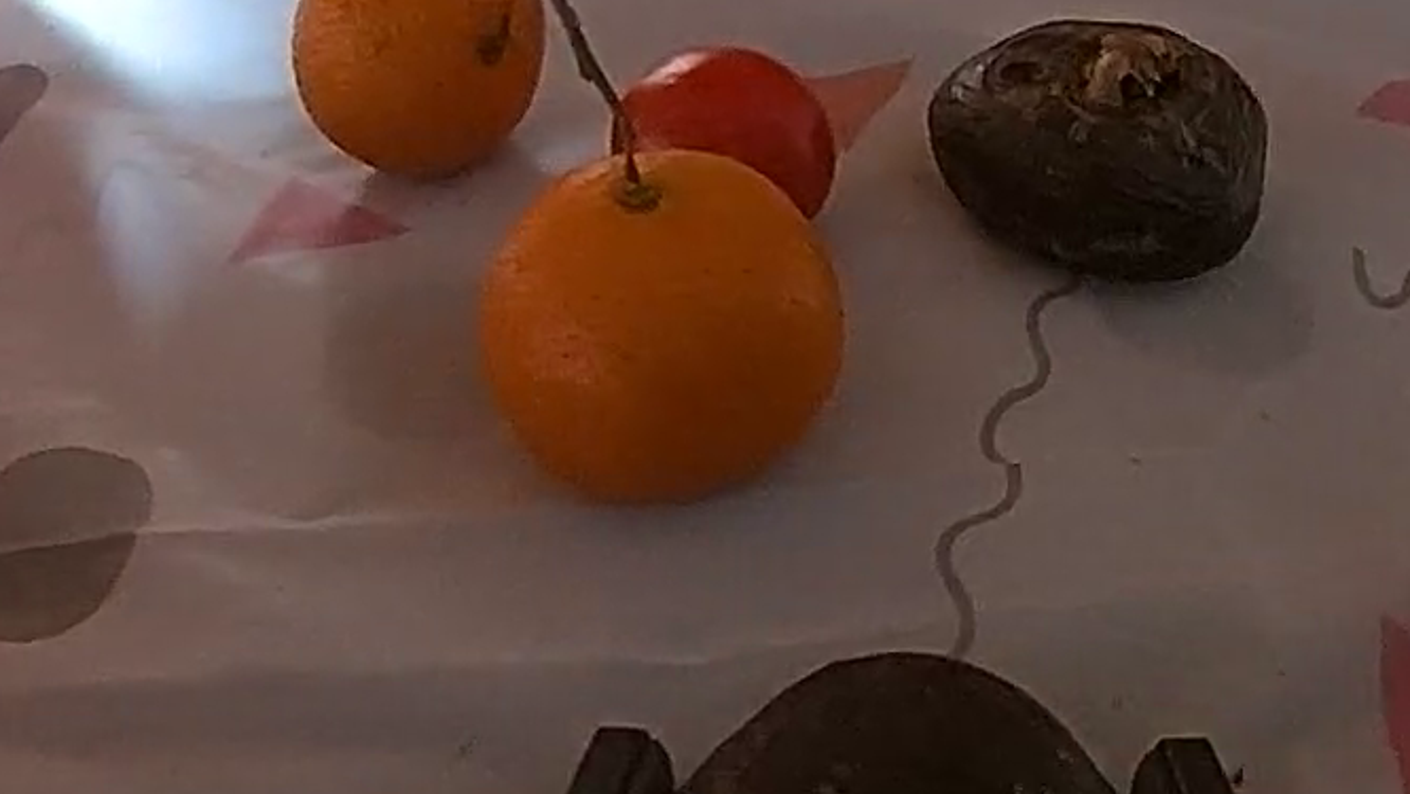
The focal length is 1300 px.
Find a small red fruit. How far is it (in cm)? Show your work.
Position in the image: (742, 104)
Endpoints: (644, 77), (837, 155)
Apparent size = sqrt((837 - 644)^2 + (155 - 77)^2) = 208 px
Actual size ≈ 2.8 cm
Depth = focal length * actual size / apparent size = 1300 * 2.8 / 208 = 17.5 cm
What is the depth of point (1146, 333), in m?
0.17
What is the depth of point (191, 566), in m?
0.13
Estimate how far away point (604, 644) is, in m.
0.13
